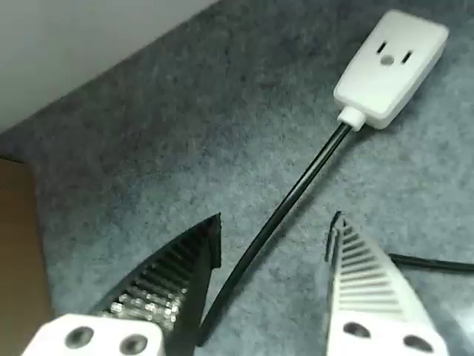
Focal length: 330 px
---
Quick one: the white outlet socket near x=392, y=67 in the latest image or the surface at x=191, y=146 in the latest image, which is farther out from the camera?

The surface at x=191, y=146 in the latest image.

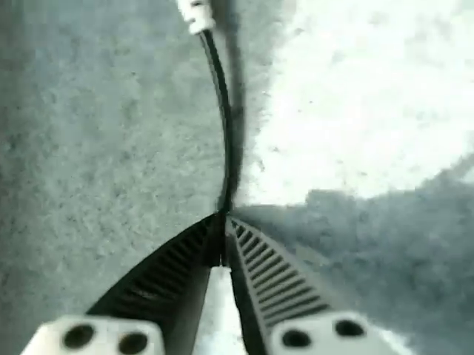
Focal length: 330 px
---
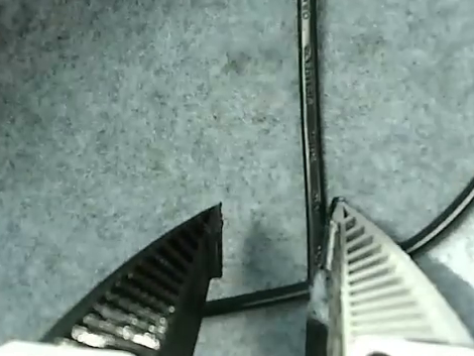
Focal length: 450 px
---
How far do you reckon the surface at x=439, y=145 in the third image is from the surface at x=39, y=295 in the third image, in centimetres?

13.2 centimetres.

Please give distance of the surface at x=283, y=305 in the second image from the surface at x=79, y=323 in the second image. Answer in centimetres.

4.8 centimetres.

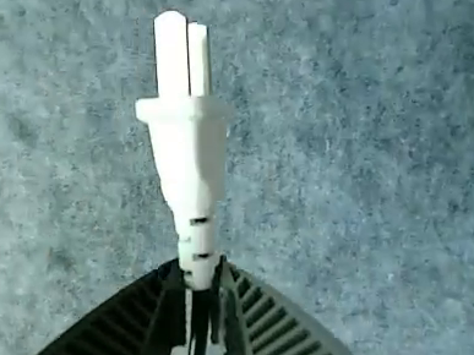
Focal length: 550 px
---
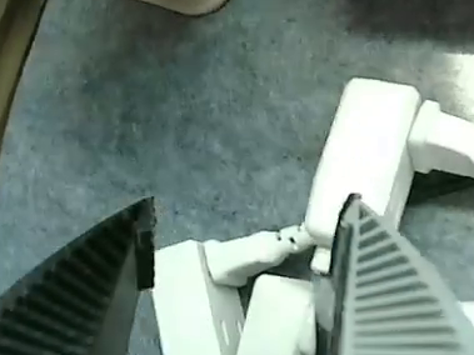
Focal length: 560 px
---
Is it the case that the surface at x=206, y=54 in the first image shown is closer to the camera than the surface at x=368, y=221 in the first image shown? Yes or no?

No.

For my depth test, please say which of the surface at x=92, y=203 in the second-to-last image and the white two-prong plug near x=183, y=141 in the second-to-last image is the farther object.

The surface at x=92, y=203 in the second-to-last image.

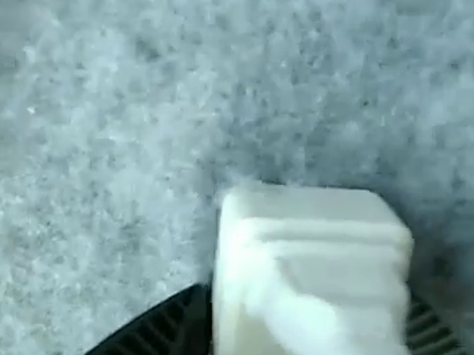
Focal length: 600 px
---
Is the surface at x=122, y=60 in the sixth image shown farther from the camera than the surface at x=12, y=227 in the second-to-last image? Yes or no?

No.

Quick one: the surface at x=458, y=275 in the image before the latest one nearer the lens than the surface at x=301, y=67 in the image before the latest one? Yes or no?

Yes.

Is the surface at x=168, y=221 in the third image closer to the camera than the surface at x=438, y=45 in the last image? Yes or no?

No.

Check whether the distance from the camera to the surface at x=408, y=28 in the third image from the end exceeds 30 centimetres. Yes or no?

No.

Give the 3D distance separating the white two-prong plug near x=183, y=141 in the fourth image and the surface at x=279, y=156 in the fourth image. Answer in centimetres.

6.3 centimetres.

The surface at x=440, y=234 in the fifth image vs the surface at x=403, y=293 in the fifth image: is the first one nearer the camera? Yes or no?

No.

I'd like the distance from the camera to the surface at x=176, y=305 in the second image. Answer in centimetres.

8.8 centimetres.

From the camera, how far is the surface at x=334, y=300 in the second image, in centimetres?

8.5 centimetres.

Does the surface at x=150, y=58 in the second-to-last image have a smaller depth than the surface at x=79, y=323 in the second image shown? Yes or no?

No.

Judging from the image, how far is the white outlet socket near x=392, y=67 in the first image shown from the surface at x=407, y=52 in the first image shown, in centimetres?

0.9 centimetres.

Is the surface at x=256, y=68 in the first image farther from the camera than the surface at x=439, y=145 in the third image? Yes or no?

Yes.

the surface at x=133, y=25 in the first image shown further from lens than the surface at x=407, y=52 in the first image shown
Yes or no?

Yes.

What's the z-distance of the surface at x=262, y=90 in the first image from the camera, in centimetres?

19.6 centimetres.

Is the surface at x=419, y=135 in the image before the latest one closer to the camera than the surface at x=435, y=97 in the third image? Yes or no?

No.

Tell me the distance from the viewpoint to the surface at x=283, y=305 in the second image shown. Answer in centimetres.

8.4 centimetres.

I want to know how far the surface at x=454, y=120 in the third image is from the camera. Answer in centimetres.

11.4 centimetres.

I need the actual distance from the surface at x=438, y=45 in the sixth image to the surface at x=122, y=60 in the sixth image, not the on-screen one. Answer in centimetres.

4.7 centimetres.

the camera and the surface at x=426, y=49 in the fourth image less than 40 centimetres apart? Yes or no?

Yes.

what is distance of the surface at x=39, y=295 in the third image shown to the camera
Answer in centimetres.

15.4 centimetres.

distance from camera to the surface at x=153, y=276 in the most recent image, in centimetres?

10.7 centimetres.

